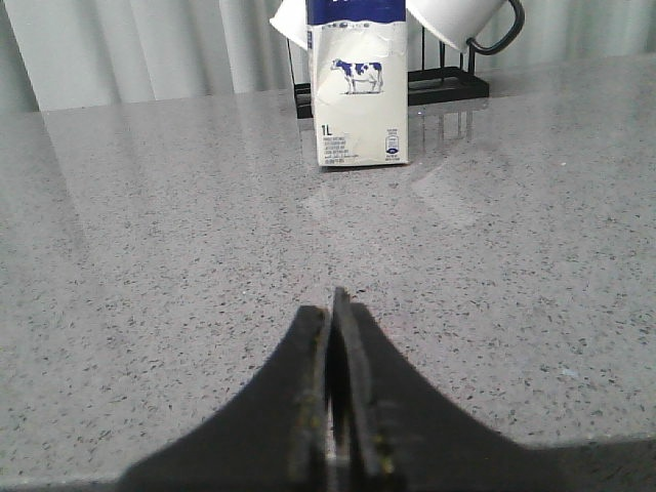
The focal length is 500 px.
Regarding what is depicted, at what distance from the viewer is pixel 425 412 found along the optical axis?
7.2cm

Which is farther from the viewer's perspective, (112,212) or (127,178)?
(127,178)

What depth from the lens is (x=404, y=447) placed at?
0.207ft

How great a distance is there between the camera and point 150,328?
9.88 inches

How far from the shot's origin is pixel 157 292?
0.280 m

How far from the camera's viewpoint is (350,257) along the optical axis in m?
0.294

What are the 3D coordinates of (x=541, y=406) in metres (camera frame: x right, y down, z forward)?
(0.078, 0.067, 0.185)

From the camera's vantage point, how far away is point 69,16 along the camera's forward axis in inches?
27.90

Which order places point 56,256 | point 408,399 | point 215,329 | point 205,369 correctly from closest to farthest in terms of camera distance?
1. point 408,399
2. point 205,369
3. point 215,329
4. point 56,256

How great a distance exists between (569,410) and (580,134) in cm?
32.7

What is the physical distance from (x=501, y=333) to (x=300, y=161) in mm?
276

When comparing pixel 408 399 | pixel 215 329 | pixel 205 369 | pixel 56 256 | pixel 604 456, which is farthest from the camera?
pixel 56 256

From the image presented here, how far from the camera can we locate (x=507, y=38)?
536 millimetres

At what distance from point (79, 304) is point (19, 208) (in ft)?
0.628

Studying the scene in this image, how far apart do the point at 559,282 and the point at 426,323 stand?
7.4 centimetres

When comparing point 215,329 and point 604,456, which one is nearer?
point 604,456

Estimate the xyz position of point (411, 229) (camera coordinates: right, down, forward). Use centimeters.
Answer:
(5.2, 0.4, 31.8)

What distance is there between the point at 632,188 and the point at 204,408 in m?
0.304

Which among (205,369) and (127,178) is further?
(127,178)

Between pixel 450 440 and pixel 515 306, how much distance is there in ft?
0.617

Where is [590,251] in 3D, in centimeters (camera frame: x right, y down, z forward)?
(14.2, 1.5, 27.5)

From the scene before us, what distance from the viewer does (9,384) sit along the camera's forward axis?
224 mm

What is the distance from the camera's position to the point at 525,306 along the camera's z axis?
0.237m
